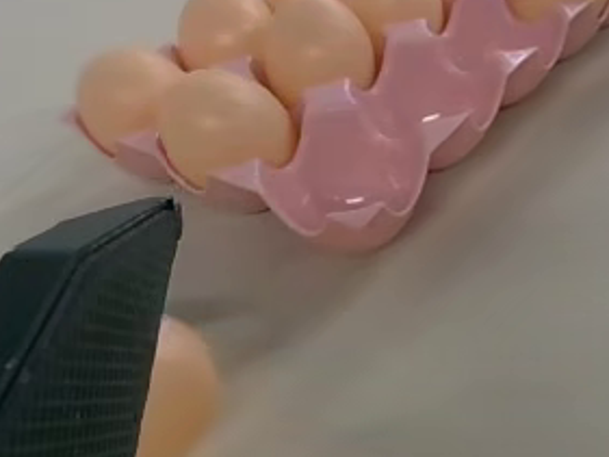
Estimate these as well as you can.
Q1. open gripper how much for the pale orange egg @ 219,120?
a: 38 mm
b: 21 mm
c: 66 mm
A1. a

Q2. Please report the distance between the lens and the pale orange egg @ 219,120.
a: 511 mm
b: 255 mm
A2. b

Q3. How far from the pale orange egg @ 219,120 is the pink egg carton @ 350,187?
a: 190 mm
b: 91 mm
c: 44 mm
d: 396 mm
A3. c

